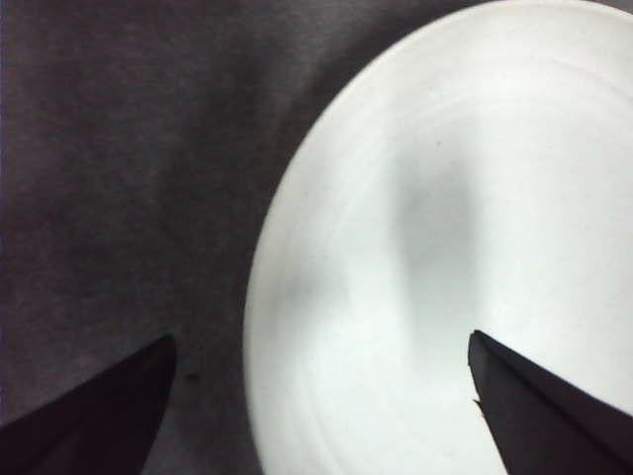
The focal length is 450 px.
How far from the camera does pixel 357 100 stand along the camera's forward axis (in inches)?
4.98

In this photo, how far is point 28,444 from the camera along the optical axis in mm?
73

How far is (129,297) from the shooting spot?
0.441 ft

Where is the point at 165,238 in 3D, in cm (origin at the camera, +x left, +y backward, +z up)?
(4.8, -13.7, 0.0)

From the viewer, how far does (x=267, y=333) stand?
122mm

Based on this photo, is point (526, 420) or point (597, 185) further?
point (597, 185)

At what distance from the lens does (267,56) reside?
144mm

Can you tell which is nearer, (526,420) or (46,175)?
(526,420)

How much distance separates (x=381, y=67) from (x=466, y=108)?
0.124 ft

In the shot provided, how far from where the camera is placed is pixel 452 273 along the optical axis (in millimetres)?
153

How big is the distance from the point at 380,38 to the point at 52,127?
0.347ft

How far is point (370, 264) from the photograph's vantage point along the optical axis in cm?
14.4

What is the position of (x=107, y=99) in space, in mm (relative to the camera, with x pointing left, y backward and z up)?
(64, -133, 41)

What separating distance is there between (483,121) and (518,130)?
15mm

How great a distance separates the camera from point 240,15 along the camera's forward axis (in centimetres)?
14.2

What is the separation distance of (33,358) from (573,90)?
0.626 ft

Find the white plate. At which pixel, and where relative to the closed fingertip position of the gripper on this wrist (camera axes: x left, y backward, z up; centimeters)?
[465, 247], offset (-4.7, -3.1, 2.6)

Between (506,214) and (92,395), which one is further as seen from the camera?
(506,214)
